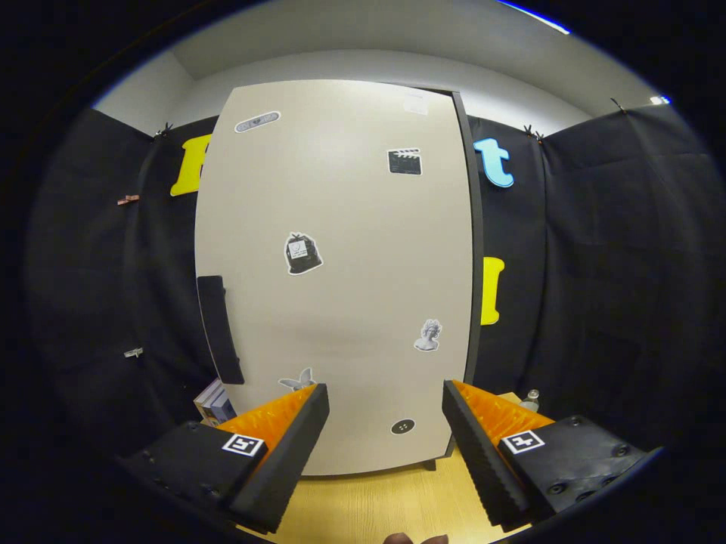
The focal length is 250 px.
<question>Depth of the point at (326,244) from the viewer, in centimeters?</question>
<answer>28.1 centimeters</answer>
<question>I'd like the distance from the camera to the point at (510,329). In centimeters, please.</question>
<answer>92.9 centimeters</answer>
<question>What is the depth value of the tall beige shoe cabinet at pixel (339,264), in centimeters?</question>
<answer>28.6 centimeters</answer>
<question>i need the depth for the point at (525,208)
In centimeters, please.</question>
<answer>91.1 centimeters</answer>
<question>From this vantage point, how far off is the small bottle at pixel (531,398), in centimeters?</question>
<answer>45.8 centimeters</answer>
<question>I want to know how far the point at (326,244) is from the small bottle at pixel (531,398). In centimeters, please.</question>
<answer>65.9 centimeters</answer>
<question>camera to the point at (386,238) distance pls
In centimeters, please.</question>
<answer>29.9 centimeters</answer>
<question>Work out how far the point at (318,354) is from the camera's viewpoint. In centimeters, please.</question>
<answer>28.6 centimeters</answer>
